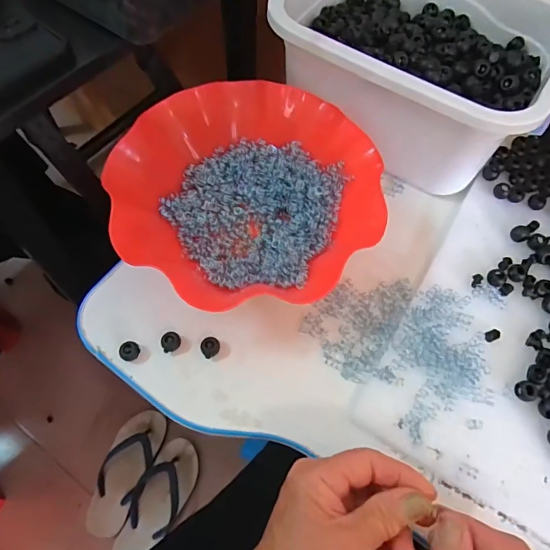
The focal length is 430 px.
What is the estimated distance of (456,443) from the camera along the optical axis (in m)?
0.324

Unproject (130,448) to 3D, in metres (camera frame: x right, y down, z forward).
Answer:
(-0.291, 0.350, 0.876)

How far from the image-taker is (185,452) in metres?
0.894

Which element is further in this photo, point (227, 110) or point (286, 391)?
point (227, 110)

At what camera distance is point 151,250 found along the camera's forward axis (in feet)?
1.185

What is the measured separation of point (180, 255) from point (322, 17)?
282mm

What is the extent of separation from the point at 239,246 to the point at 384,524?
24.2 cm

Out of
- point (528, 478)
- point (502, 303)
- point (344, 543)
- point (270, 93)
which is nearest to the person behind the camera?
point (344, 543)

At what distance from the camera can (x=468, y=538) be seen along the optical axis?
252 millimetres

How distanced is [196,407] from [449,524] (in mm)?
189

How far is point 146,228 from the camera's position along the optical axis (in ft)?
1.201

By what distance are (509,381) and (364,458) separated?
14.8cm

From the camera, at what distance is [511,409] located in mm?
333

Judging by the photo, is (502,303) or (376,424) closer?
(376,424)

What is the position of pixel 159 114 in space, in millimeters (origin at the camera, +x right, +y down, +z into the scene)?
(-103, -143, 387)

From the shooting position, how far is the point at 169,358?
1.164 feet

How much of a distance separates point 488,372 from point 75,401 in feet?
2.909

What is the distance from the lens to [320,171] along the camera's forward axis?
40.2cm

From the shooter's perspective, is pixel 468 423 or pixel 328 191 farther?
pixel 328 191

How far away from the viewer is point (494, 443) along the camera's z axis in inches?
12.80

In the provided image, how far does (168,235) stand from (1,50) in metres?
0.194

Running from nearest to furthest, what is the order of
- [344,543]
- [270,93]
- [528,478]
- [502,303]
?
[344,543] → [528,478] → [502,303] → [270,93]

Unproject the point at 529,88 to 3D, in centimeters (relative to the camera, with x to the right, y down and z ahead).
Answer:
(21.2, -15.5, 36.2)
